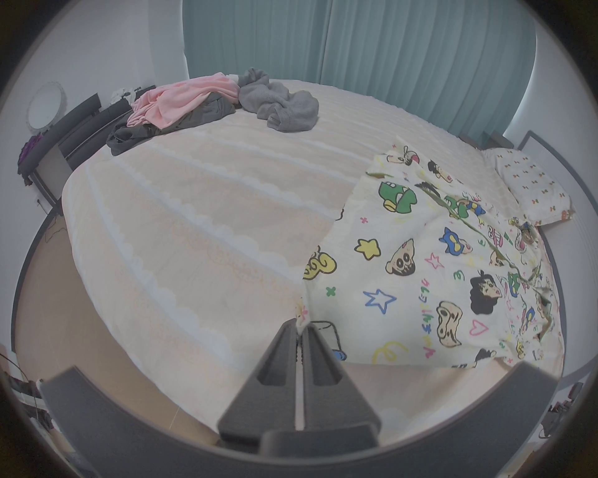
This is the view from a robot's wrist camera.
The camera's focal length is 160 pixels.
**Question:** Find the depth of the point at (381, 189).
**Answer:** 15.6cm

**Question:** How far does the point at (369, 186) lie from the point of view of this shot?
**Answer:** 16.4cm

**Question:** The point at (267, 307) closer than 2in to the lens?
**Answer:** no

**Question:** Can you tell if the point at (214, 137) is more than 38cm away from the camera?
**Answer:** no

